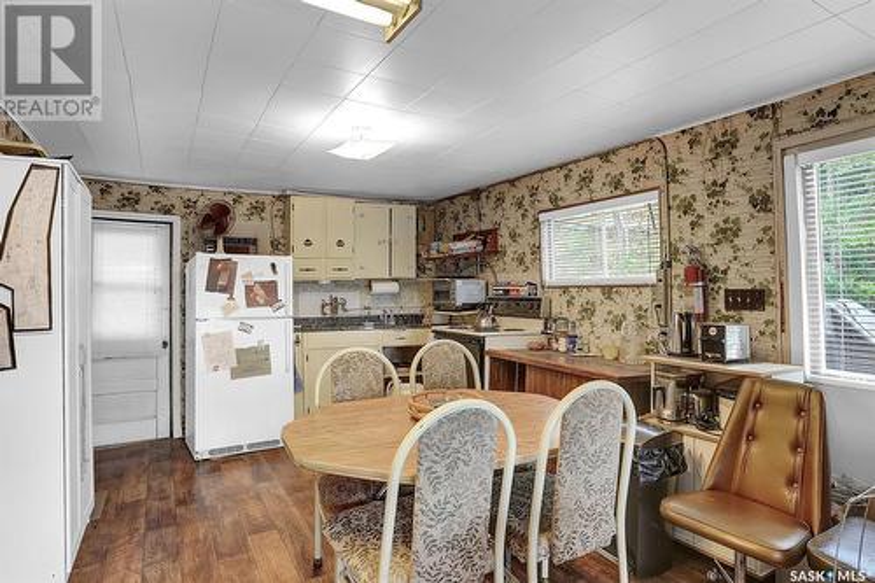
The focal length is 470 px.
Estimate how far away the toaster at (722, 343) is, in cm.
252.5
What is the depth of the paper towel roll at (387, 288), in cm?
544.1
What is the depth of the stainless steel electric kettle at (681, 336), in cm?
283.0
